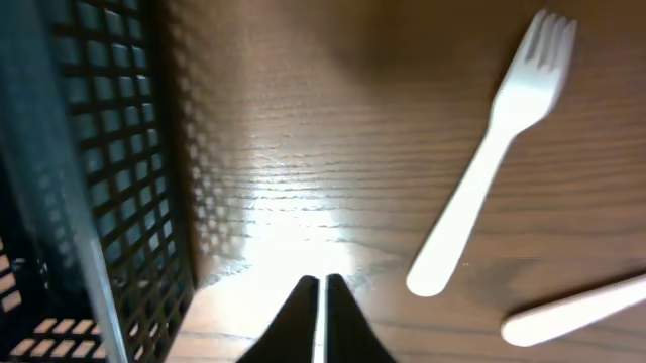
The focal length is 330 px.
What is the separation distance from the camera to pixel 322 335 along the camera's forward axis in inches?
8.58

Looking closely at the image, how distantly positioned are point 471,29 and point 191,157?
0.16 meters

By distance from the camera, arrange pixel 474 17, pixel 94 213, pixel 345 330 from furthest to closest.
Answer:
pixel 474 17
pixel 94 213
pixel 345 330

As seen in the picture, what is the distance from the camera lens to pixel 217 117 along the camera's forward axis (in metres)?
0.18

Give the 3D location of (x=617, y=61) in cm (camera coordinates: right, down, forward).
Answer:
(14.5, -5.8, 15.8)

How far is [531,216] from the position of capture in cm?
18.5

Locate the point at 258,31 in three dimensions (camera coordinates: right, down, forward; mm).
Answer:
(-31, -75, 164)

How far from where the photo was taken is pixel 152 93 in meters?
0.17

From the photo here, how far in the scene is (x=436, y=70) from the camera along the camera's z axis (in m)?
0.17

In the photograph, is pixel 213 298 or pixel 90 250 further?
pixel 213 298

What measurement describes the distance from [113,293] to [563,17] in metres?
0.24

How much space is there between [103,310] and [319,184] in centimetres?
11.8

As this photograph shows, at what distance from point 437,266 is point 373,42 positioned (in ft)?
0.43

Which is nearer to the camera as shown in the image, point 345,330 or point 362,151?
point 345,330

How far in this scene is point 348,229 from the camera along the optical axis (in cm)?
19.4

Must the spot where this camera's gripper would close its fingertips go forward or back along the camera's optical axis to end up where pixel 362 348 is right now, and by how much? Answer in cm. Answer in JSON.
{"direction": "back", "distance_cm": 3.9}

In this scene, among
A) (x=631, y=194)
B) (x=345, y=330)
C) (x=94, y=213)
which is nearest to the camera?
(x=345, y=330)

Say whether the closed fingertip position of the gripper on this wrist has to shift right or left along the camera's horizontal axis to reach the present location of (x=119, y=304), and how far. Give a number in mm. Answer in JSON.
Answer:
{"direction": "left", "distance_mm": 90}

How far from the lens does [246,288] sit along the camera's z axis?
212 mm

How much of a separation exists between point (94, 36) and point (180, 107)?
2.21 inches

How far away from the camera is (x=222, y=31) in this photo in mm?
165

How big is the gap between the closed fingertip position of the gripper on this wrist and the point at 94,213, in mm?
98

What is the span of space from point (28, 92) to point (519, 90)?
26.1cm

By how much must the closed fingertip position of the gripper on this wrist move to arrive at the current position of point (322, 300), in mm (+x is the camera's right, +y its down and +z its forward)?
(2, 43, 115)

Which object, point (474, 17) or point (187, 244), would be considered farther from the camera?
point (187, 244)

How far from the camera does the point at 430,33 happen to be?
16.0 centimetres

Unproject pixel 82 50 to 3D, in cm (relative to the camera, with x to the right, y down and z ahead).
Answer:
(-8.7, -4.7, 11.9)
